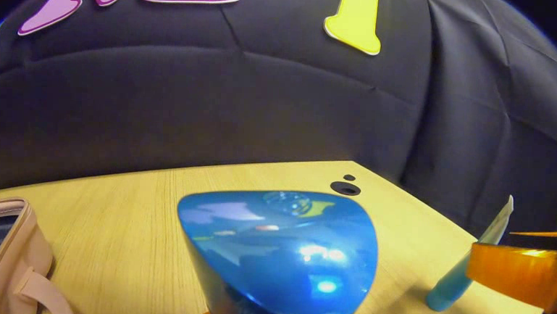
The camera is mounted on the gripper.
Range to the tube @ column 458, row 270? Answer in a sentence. The range from the camera to the tube @ column 458, row 270 is 5.1 in.
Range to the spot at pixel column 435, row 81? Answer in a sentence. The range from the camera to the spot at pixel column 435, row 81 is 20.9 in.
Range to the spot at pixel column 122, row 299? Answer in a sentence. The range from the camera to the spot at pixel column 122, row 299 is 4.9 in.
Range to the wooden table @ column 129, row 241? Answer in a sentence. The range from the camera to the wooden table @ column 129, row 241 is 7.7 in.
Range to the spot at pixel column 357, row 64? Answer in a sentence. The range from the camera to the spot at pixel column 357, row 64 is 16.2 in.
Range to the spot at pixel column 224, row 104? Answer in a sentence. The range from the camera to the spot at pixel column 224, row 104 is 13.7 in.
